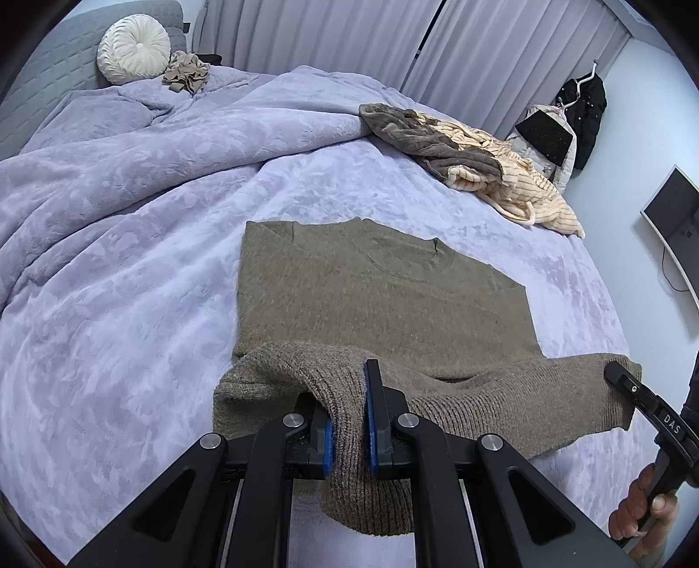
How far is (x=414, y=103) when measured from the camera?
1.044m

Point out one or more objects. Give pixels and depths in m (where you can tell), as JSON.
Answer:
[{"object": "lilac bed cover", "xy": [130, 306], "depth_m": 0.219}, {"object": "olive-brown knit sweater", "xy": [376, 288], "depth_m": 0.333}, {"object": "monitor", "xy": [673, 214]}, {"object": "round white cushion", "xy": [133, 47]}, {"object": "crumpled beige cloth", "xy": [185, 71]}]

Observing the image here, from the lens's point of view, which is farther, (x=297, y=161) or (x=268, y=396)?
(x=297, y=161)

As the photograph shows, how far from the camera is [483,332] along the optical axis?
0.344 metres

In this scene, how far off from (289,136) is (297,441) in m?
0.514

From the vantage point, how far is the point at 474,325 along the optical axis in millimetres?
346

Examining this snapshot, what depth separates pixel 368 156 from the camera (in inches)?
21.30

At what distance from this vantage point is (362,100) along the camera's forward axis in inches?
30.59

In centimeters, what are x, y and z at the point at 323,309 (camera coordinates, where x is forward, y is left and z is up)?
(29.2, 3.1, -1.2)

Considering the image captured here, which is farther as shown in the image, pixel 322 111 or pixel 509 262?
pixel 322 111

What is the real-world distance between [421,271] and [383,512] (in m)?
0.339

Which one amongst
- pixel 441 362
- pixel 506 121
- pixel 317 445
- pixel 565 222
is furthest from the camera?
pixel 506 121

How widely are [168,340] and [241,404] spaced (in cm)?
16.8

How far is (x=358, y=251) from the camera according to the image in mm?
358

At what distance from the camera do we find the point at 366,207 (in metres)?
0.415

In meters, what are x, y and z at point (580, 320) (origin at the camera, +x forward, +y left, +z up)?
(0.445, -0.516, -0.050)

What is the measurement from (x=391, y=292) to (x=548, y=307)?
13.78 inches

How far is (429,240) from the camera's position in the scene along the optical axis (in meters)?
0.423
